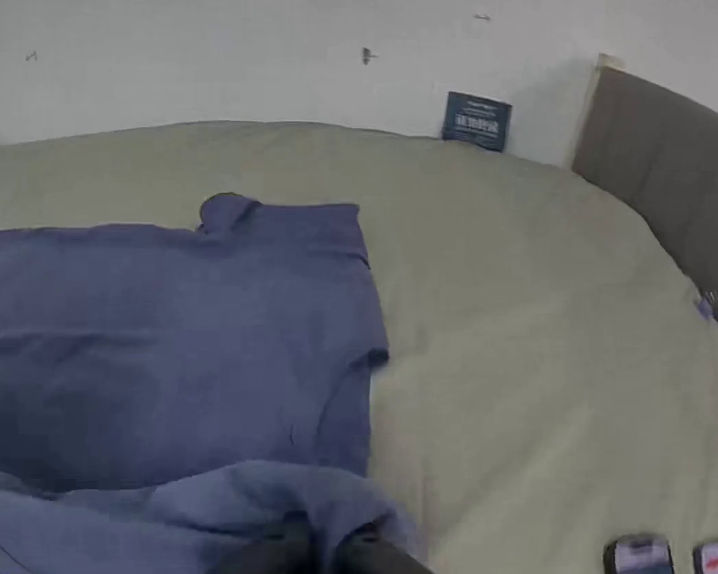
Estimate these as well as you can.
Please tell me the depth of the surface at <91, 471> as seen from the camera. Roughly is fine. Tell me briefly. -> The depth at the surface at <91, 471> is 20cm.
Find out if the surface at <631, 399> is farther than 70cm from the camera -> Nope.
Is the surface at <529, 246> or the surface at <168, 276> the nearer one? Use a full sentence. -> Of the surface at <529, 246> and the surface at <168, 276>, the lower depth value goes to the surface at <168, 276>.
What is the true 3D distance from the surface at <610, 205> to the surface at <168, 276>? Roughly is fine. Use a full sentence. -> The direct distance between the surface at <610, 205> and the surface at <168, 276> works out to 78cm.
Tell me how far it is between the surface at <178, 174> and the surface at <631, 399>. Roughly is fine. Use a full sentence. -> The surface at <178, 174> and the surface at <631, 399> sit about 71cm from each other.
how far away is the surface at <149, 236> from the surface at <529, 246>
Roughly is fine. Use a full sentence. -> The actual distance between the surface at <529, 246> and the surface at <149, 236> is close to 49cm.
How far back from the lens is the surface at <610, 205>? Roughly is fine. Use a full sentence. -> From the viewpoint of this photo, the surface at <610, 205> is 69cm away.
